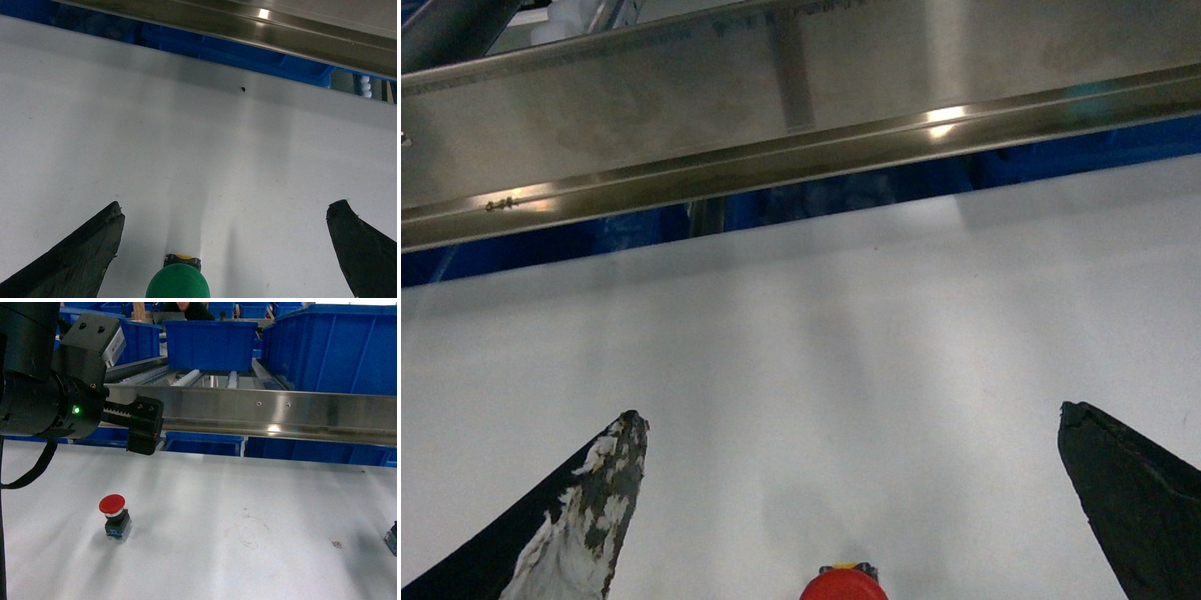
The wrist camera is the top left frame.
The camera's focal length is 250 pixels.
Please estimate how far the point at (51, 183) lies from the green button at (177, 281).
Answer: 158 mm
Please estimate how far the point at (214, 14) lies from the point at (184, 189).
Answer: 150 mm
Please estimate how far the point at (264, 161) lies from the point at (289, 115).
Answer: 61 mm
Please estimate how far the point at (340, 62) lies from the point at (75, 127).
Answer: 242 mm
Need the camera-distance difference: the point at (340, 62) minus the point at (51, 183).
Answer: -34 mm
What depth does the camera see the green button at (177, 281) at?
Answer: 145 mm
